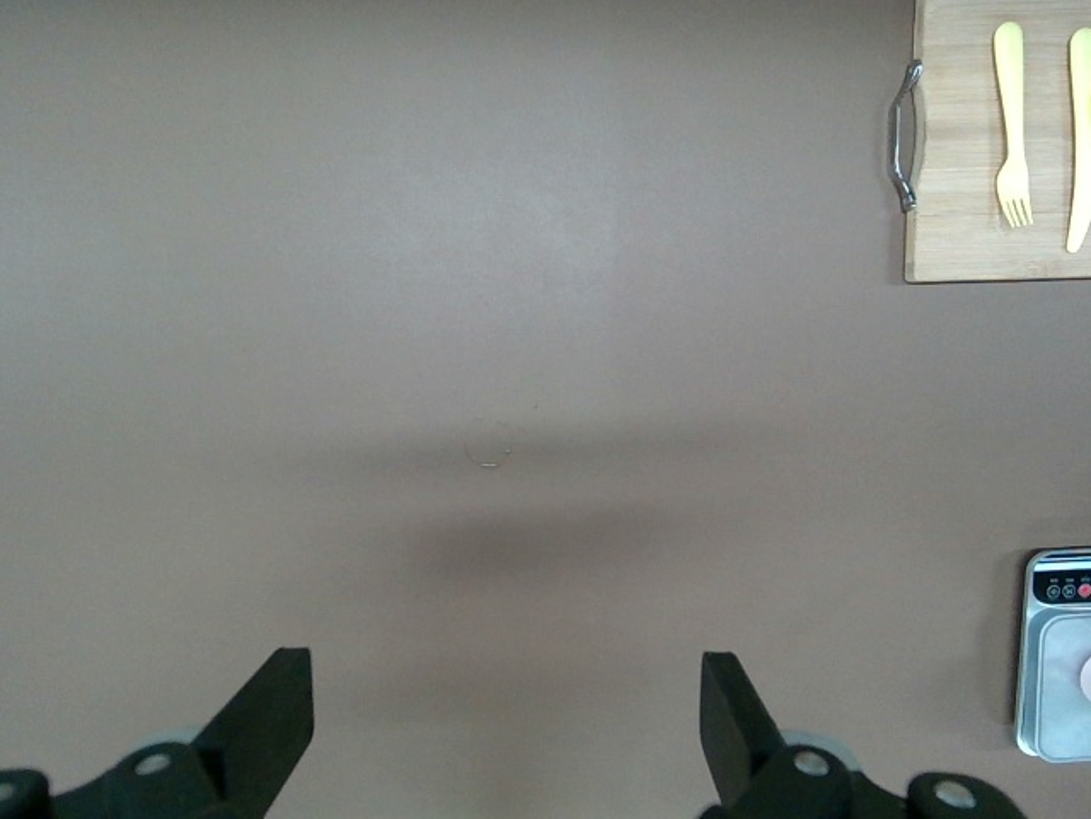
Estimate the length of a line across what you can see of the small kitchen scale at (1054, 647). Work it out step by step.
Actual span ~ 20.0 cm
Edge pixels: (1053, 550), (1053, 761)
Apparent span = 761 - 550 = 211 px
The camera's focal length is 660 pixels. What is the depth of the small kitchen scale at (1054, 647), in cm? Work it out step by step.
Distance = focal length * actual span / apparent span = 660 * 20.0 / 211 = 62.6 cm
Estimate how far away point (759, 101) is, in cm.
54.0
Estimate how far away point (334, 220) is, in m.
0.544
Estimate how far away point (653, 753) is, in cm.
63.1
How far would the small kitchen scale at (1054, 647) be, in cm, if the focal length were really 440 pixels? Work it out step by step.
Distance = focal length * actual span / apparent span = 440 * 20.0 / 211 = 41.7 cm
